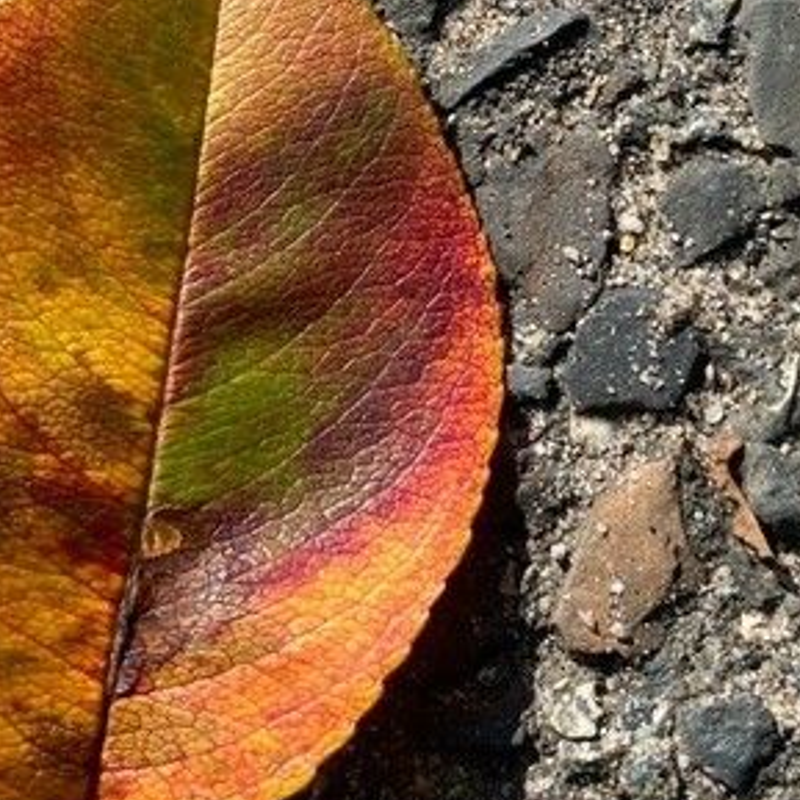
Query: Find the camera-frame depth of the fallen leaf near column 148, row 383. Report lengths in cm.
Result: The depth is 20.6cm.
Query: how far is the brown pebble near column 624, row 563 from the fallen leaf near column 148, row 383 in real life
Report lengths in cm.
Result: Around 3.2cm.
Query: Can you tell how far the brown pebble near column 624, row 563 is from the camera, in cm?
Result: Roughly 21.4cm.
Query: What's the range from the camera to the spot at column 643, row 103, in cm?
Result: Roughly 21.9cm.
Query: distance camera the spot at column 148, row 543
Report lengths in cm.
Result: It's roughly 20.7cm from the lens.
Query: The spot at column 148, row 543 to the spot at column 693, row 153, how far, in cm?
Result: Somewhere around 4.3cm.
